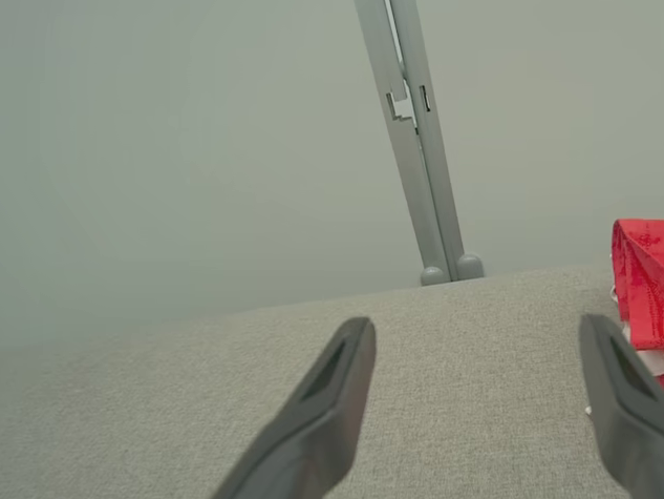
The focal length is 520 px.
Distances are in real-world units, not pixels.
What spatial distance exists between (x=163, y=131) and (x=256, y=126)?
5.22 inches

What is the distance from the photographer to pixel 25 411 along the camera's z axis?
1.529 feet

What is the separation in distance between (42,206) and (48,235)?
0.155 ft

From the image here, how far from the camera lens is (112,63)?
77.2 centimetres

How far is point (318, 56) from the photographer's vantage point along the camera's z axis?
2.304ft

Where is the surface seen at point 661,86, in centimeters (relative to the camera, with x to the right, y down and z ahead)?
(42.5, -21.8, 61.0)

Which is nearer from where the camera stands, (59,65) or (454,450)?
(454,450)

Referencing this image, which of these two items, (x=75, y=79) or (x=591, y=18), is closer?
(x=591, y=18)

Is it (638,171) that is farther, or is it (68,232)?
(68,232)

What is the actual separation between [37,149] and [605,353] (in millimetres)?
908

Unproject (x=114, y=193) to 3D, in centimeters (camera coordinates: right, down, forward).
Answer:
(-30.8, -7.9, 85.3)

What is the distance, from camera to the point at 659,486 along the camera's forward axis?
0.197 ft

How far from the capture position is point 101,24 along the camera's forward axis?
0.755 m

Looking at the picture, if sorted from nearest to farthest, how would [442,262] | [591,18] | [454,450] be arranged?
1. [454,450]
2. [591,18]
3. [442,262]

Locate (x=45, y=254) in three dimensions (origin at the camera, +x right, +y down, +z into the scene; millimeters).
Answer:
(-438, 11, 926)

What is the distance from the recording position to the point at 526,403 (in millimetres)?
277

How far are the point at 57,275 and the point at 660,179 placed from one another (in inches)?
37.13

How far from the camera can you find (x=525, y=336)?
0.338 metres

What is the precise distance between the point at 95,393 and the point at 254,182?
0.406 metres

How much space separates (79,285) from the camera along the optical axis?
3.070ft

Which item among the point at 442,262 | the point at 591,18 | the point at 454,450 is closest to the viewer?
the point at 454,450

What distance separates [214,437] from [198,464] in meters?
0.023

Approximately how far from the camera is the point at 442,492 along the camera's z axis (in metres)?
0.243
